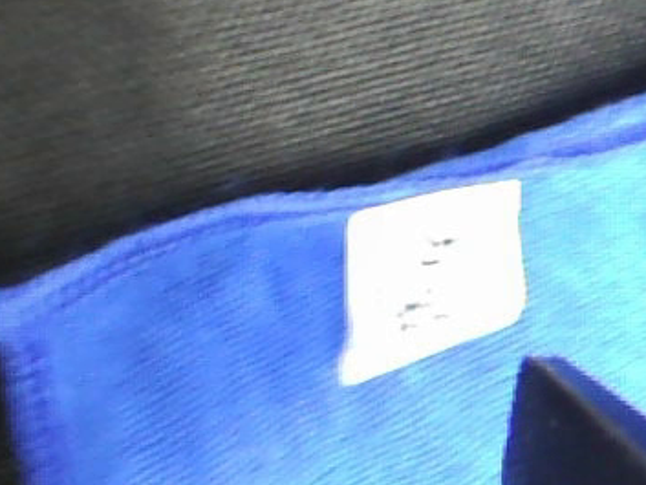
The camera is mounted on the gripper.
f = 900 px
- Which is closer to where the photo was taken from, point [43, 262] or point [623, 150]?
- It's point [43, 262].
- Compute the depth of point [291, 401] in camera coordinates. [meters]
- It's 0.138 metres away.
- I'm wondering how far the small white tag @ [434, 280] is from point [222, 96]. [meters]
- It's about 0.044 metres.
